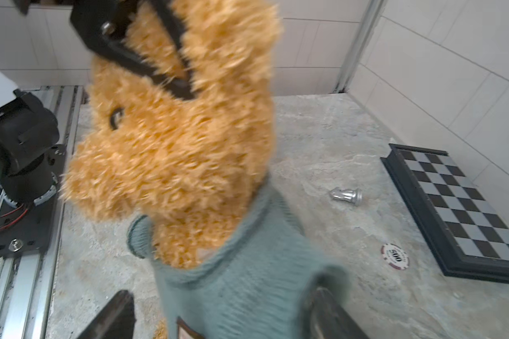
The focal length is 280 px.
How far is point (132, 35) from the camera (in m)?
0.146
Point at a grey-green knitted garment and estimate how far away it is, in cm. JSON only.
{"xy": [237, 299], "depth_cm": 12.1}
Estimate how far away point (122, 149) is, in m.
0.145
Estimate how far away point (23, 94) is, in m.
0.351
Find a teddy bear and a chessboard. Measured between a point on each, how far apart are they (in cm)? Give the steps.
Teddy bear: pixel (170, 160), depth ≈ 12.9 cm
Chessboard: pixel (477, 249), depth ≈ 41.5 cm
Gap across the image ≈ 43.2 cm
Depth gap = 41.5 - 12.9 = 28.6 cm
Total distance = √(gap across the image² + depth gap²) = √(43.2² + 28.6²) = 51.8 cm
